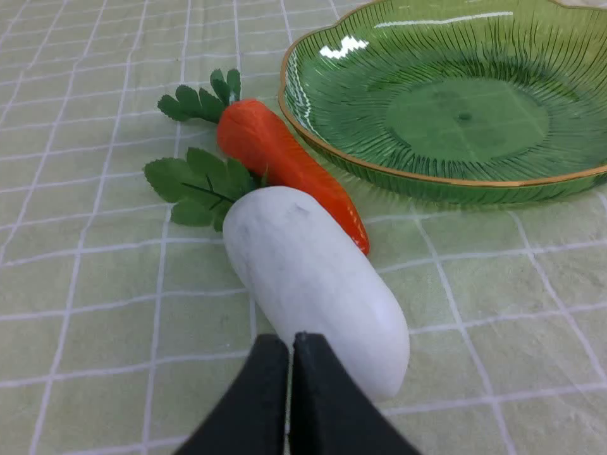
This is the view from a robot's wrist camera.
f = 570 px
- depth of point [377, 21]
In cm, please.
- 44.1 centimetres
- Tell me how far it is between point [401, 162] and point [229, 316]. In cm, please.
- 15.6 centimetres
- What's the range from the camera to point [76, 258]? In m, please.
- 0.321 metres
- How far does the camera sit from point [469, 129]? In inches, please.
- 15.3 inches
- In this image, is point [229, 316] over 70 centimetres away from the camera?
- no
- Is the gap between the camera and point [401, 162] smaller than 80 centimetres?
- yes
